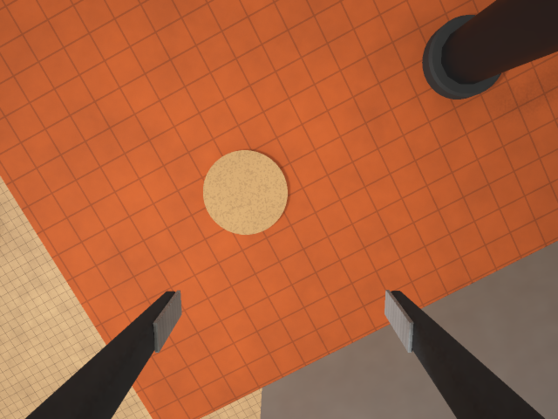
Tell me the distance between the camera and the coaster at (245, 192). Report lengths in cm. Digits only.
42.8
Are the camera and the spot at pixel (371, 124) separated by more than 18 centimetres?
Yes.
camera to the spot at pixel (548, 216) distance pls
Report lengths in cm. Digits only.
44.1
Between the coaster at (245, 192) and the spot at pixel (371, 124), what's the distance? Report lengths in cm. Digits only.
17.5
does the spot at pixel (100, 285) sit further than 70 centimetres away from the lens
No.
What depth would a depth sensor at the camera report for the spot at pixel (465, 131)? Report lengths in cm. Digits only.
42.6
